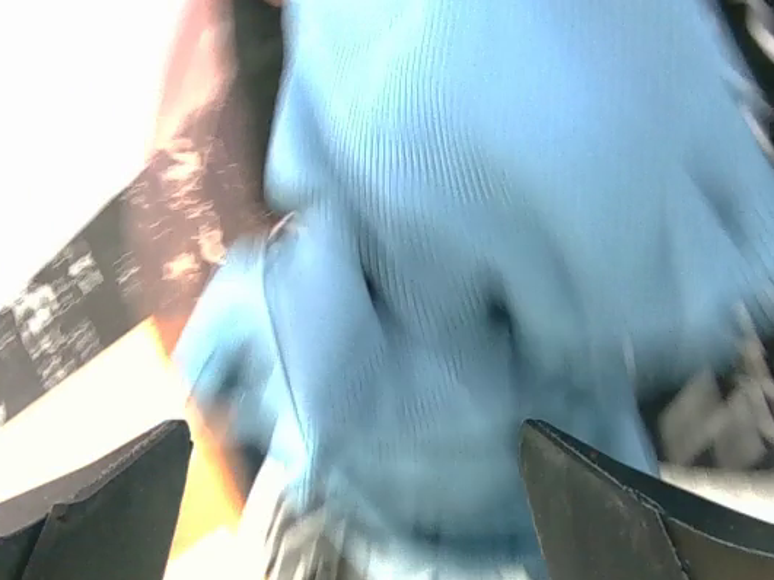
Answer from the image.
fingertip distance (the blue garment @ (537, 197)): 2.8 inches.
